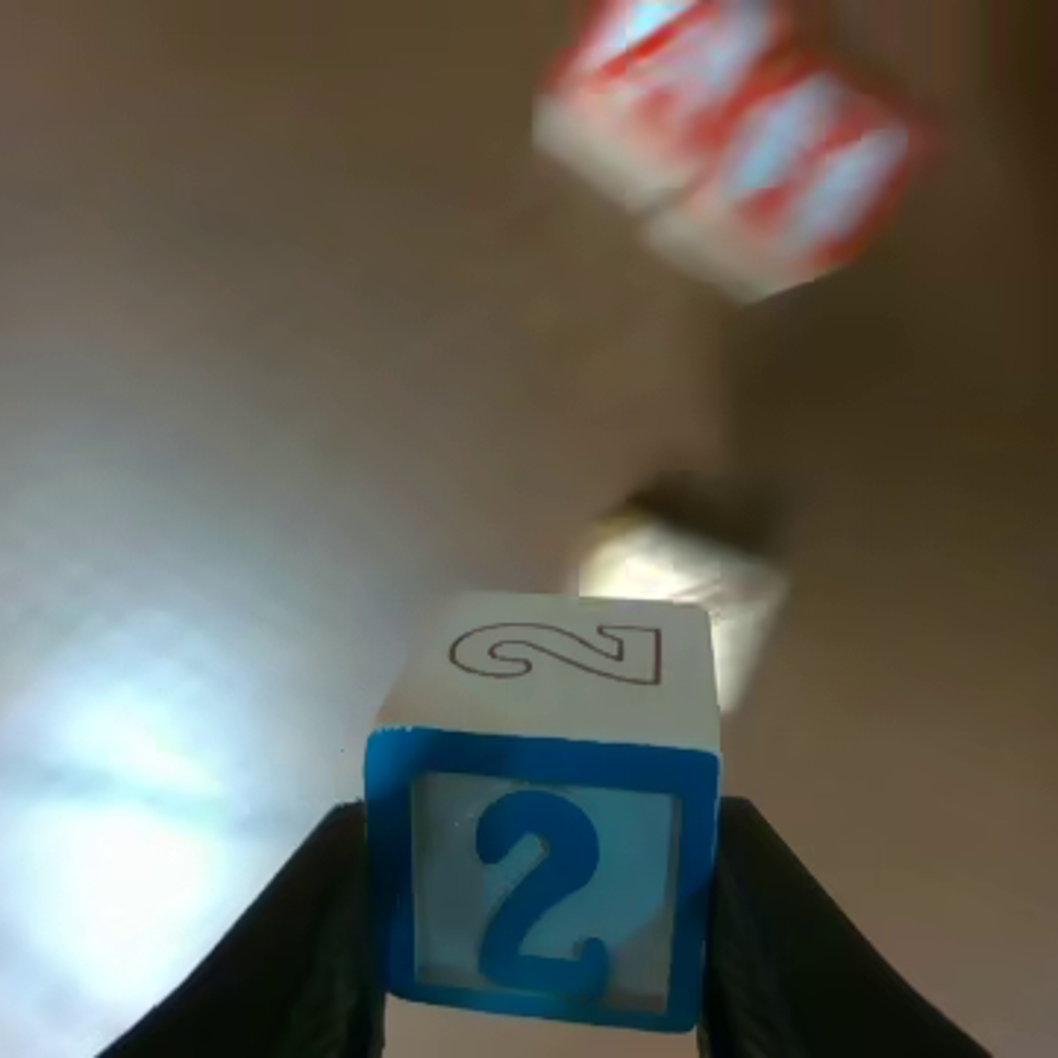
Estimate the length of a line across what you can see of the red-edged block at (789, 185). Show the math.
Physical size ~ 3.3 cm
Edges: (721, 140), (865, 237)
Size in pixels = sqrt((865 - 721)**2 + (237 - 140)**2) = 174 px
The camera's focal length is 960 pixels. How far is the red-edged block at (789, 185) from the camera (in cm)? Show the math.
Depth = focal length * physical size / size in pixels = 960 * 3.3 / 174 = 18.2 cm
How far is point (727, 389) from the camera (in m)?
0.21
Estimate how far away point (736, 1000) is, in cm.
6.5
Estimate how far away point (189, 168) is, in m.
0.20
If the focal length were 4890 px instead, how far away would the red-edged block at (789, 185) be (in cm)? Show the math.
Depth = focal length * physical size / size in pixels = 4890 * 3.3 / 174 = 92.7 cm
